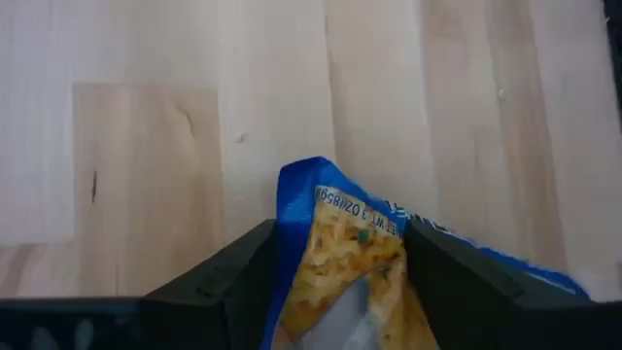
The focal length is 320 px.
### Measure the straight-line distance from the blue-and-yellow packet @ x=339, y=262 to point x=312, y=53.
Just about 83 millimeters.

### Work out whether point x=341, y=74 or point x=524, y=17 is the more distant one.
That's point x=524, y=17.

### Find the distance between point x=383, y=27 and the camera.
Estimated at 141 millimeters.

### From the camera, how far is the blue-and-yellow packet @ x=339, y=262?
93 millimeters or so.

